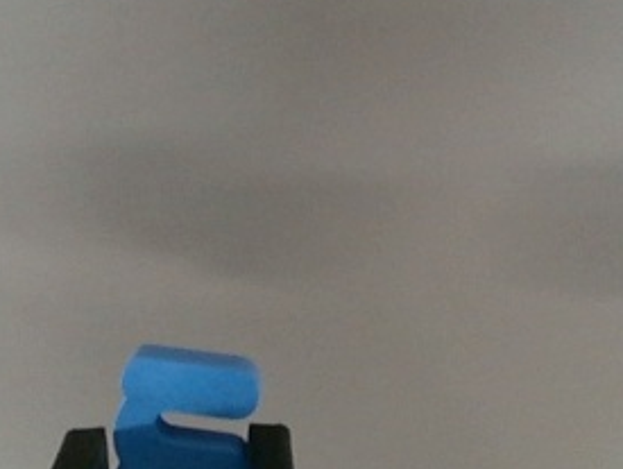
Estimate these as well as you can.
which one is more distant the blue letter at (175,461) or the spot at pixel (218,107)
Answer: The spot at pixel (218,107)
which one is more distant the spot at pixel (64,420) or the spot at pixel (352,32)
Answer: The spot at pixel (64,420)
which one is more distant the spot at pixel (377,452) or the spot at pixel (508,157)
Answer: The spot at pixel (377,452)
How far away from the viewer does the spot at pixel (562,282) sit?
Answer: Approx. 24 cm
Can you tell how far the spot at pixel (350,21) is from the camera?
Answer: Approx. 22 cm
